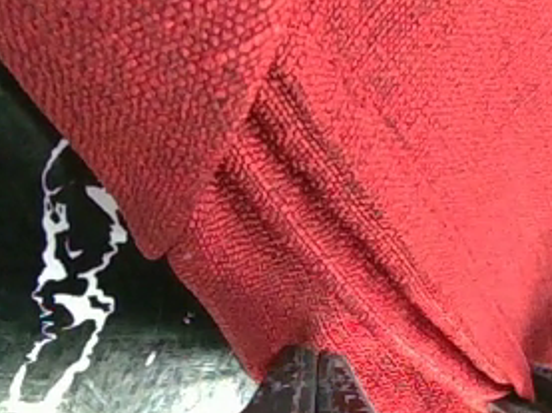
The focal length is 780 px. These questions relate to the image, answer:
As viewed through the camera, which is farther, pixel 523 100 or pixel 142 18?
pixel 523 100

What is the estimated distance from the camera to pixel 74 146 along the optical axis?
0.103 meters

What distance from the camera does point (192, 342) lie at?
136mm

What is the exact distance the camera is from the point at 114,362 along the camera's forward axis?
0.126 metres

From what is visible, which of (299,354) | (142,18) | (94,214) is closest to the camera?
(142,18)

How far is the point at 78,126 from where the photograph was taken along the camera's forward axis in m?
0.100

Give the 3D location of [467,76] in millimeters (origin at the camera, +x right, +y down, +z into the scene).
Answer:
(34, -23, 137)

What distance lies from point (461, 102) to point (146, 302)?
6.5 centimetres

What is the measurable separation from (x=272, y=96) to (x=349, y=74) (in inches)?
0.65

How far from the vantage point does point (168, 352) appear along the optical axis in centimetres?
13.3

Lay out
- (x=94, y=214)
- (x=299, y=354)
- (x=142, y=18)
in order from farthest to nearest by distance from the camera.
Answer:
1. (x=299, y=354)
2. (x=94, y=214)
3. (x=142, y=18)

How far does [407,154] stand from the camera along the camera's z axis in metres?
0.134

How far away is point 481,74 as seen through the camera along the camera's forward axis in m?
0.139

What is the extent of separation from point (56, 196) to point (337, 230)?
0.046 metres

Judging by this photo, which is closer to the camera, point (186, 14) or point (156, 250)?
point (186, 14)

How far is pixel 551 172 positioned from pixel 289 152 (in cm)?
7.5

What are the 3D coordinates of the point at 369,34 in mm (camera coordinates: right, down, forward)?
(14, -26, 120)

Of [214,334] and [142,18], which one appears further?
[214,334]

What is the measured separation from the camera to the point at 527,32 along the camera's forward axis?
0.141 metres

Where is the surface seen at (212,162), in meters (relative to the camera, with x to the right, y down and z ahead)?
(-0.008, -0.006, 0.106)

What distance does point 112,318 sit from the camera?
122 millimetres

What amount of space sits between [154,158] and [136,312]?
0.032 m
